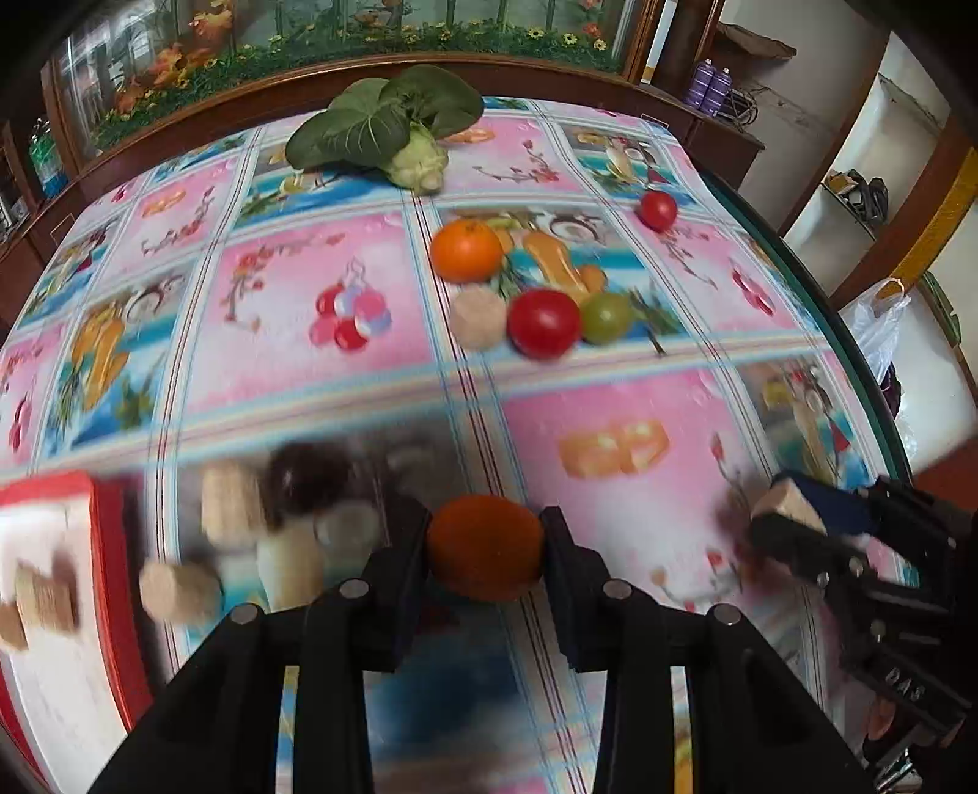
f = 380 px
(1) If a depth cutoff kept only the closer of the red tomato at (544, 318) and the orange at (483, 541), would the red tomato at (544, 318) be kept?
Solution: no
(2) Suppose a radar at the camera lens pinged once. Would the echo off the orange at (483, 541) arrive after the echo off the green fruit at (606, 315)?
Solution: no
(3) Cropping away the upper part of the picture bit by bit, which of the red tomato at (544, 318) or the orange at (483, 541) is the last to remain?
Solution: the orange
